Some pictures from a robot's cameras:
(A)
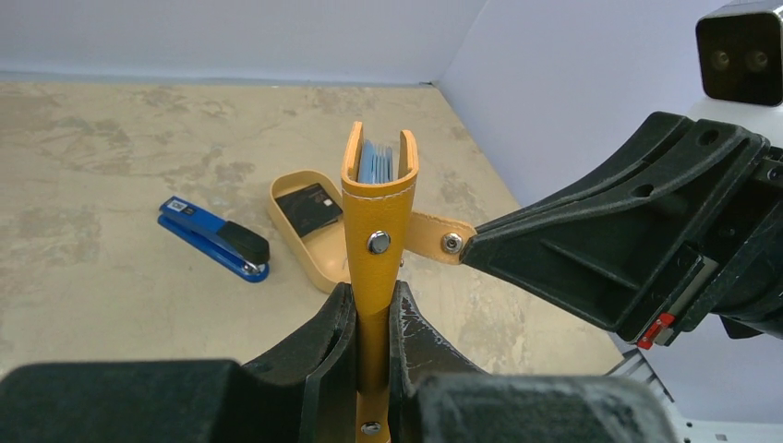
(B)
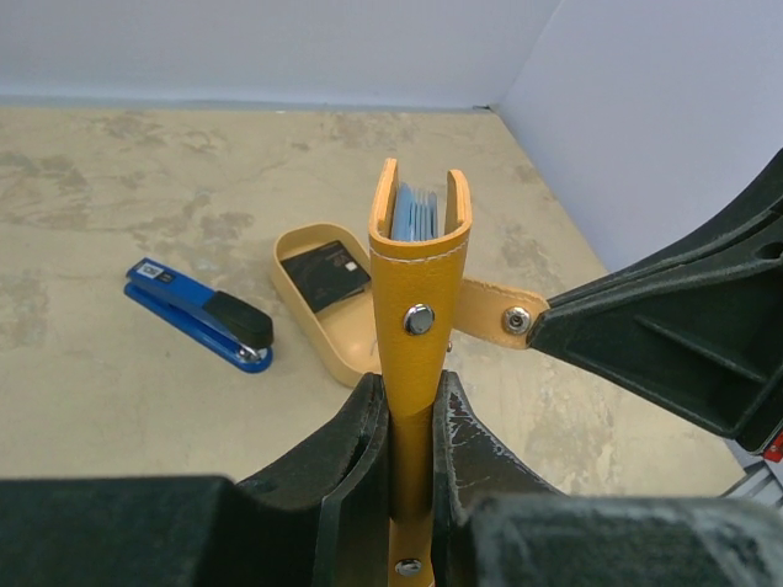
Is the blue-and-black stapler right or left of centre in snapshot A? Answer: left
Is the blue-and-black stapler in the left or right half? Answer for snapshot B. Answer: left
